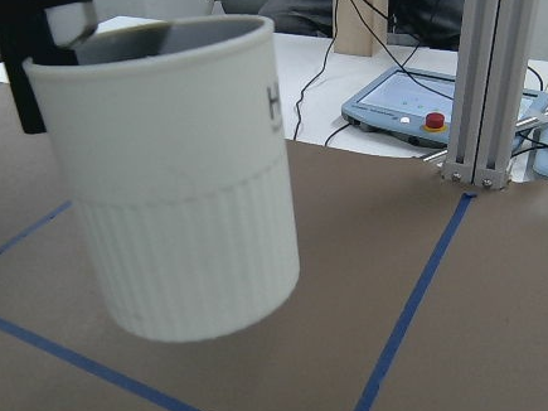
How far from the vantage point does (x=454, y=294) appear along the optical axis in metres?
0.520

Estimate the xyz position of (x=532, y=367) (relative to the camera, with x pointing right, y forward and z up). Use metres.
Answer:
(0.197, 0.441, -0.124)

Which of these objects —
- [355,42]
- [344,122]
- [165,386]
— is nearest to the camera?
[165,386]

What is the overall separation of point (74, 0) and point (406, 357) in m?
0.346

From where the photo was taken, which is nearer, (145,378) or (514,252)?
(145,378)

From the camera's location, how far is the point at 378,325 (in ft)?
1.613

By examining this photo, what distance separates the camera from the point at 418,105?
109.5 cm

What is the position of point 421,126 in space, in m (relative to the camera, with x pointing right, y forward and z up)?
(0.256, 1.013, 0.137)

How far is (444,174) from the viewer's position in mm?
642

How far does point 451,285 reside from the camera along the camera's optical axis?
0.530 meters

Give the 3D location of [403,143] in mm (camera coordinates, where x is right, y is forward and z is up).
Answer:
(221, 990, 106)

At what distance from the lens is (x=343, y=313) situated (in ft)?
1.669

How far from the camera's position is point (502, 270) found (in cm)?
54.3

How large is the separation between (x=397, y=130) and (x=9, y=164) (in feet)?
2.020

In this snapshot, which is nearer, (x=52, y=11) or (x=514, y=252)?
(x=52, y=11)

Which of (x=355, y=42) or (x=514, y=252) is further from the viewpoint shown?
(x=355, y=42)

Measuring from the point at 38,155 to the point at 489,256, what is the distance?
24.51 inches

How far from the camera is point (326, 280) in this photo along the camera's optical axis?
1.798ft

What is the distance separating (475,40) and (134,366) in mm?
425

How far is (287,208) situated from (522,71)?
363 millimetres

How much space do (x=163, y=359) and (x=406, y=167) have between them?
0.402m

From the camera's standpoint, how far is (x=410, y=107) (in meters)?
1.092

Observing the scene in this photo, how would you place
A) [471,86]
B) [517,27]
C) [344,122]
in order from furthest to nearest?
[344,122] → [471,86] → [517,27]
